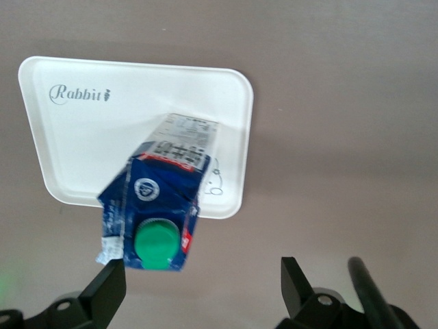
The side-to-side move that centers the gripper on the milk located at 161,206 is 3.2 cm left.
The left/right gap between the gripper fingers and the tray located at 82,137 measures 18.6 cm left.
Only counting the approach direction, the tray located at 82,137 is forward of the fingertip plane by 22.7 cm.
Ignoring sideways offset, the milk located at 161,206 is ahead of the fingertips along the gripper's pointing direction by 3.1 cm.
